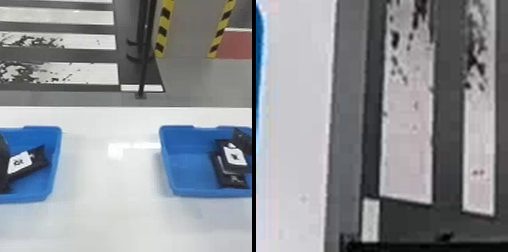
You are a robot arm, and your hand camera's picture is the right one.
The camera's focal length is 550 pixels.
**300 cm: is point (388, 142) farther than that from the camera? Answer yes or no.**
No.

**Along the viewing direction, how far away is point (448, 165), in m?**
2.518 m.

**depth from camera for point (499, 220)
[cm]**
297.7 cm.

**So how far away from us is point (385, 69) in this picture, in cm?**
215.0 cm.

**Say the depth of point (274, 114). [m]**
0.538 m.

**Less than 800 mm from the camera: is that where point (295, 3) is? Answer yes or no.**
Yes.

